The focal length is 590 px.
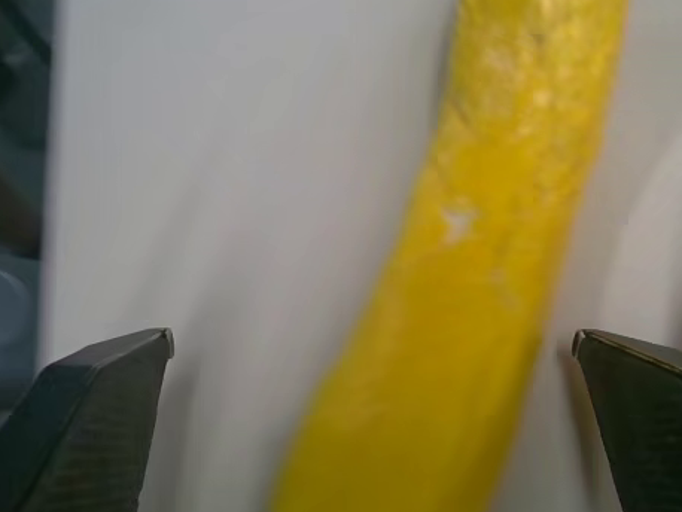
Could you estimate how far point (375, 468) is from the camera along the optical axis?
8.2 centimetres

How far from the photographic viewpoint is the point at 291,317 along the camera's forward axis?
0.118 metres

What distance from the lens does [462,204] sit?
0.095m

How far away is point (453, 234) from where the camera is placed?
9.4cm

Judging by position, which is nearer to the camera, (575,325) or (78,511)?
(78,511)

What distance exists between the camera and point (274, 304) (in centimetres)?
12.0

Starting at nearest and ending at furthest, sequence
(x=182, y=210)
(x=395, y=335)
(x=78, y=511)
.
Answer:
(x=78, y=511) → (x=395, y=335) → (x=182, y=210)

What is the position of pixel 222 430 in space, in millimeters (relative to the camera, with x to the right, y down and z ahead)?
(-22, 33, 107)

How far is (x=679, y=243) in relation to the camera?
0.360ft

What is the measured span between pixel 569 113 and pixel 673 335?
0.143ft

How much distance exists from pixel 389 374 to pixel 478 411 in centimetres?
1.4

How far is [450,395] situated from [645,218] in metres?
0.057

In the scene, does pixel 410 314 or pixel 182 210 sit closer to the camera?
pixel 410 314

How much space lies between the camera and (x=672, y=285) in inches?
4.22

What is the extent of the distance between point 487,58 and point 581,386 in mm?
59

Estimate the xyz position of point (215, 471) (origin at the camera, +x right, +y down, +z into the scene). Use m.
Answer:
(-0.023, 0.039, 0.103)

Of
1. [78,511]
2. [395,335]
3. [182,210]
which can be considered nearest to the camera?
[78,511]

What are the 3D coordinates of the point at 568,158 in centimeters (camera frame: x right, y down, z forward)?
(3.7, -1.6, 9.7)

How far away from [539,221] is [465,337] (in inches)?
0.89

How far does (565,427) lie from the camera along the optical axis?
0.325 feet

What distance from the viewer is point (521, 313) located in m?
0.091

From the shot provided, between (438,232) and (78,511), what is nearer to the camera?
(78,511)
